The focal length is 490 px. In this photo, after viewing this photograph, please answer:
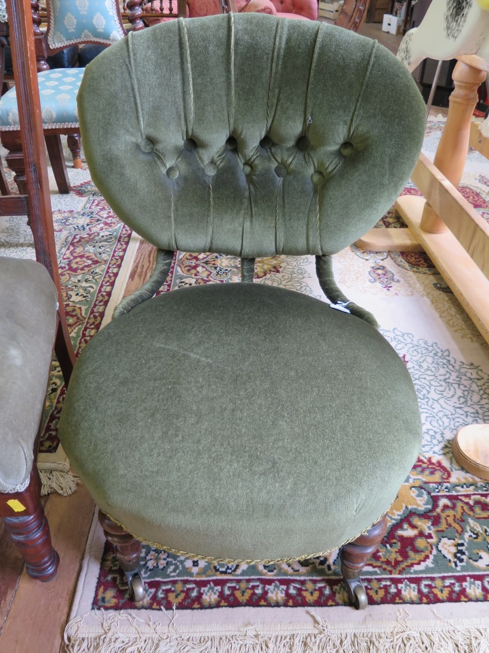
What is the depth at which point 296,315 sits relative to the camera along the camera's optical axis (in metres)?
0.78

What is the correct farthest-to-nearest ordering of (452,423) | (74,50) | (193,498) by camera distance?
(74,50)
(452,423)
(193,498)

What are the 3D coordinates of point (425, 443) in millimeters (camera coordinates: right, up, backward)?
(391, -253, -1056)

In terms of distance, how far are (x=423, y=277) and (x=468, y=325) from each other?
0.26 metres

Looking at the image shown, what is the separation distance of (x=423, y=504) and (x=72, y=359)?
29.9 inches

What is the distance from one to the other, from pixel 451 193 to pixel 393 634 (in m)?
1.10

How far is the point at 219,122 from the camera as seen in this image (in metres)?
0.76

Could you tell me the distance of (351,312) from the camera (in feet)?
2.70

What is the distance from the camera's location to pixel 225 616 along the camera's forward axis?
2.53 ft

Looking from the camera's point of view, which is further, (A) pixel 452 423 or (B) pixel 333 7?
(B) pixel 333 7

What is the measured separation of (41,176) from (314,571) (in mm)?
810

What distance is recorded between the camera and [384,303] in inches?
57.1

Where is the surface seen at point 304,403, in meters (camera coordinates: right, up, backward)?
(0.08, -0.10, -0.62)

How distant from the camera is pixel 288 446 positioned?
1.89 feet

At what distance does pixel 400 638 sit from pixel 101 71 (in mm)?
953

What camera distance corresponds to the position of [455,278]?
1.46 m

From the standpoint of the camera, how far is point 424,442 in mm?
1058

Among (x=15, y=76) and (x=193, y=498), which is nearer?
(x=193, y=498)

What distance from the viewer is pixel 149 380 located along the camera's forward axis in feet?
2.13

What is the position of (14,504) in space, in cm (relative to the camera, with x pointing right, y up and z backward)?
(-31, -24, -66)

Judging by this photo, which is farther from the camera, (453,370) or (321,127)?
(453,370)

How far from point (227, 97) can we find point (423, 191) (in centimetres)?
99

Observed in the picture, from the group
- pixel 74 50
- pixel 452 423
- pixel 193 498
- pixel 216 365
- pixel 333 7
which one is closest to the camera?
pixel 193 498
